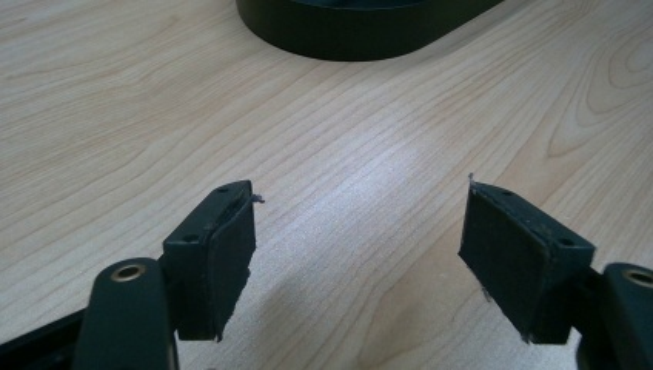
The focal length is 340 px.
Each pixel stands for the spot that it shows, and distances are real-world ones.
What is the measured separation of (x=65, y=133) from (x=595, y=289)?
20.3cm

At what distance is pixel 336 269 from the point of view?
0.403 feet

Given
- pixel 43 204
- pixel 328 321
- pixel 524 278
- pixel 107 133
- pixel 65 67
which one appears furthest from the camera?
pixel 65 67

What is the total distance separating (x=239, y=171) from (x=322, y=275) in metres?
0.059

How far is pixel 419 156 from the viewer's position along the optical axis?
15.4 centimetres

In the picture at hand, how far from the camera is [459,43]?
8.08 inches

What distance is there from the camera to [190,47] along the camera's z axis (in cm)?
19.8

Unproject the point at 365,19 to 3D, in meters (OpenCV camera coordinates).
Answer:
(0.020, -0.087, 0.174)

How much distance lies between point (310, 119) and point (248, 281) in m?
0.084

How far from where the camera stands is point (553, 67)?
194 mm

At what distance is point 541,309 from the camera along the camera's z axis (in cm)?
6.8

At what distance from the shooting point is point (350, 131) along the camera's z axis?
0.162m

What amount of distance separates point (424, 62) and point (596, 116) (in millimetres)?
93

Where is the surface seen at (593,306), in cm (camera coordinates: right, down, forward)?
(5.0, 2.3, 6.2)

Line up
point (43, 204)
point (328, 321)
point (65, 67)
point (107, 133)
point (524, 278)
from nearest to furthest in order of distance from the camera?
point (524, 278)
point (328, 321)
point (43, 204)
point (107, 133)
point (65, 67)

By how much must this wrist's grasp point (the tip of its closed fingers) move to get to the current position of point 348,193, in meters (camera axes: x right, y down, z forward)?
(0.000, -0.004, 0.028)

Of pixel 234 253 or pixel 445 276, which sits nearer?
pixel 234 253

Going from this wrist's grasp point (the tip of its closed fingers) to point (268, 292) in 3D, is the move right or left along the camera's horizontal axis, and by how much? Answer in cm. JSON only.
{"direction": "left", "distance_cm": 3.0}

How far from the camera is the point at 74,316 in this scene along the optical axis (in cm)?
6.1

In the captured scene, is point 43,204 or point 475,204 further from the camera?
point 43,204

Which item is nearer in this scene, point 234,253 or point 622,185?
point 234,253

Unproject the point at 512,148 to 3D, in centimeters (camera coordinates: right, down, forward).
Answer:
(8.8, -1.7, 15.7)

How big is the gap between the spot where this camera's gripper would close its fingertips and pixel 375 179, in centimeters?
3.6

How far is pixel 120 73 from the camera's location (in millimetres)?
183

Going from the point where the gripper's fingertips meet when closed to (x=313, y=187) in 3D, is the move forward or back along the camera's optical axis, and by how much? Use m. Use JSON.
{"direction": "forward", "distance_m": 0.030}

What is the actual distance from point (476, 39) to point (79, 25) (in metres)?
0.249

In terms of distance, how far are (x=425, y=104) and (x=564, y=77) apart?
87 millimetres
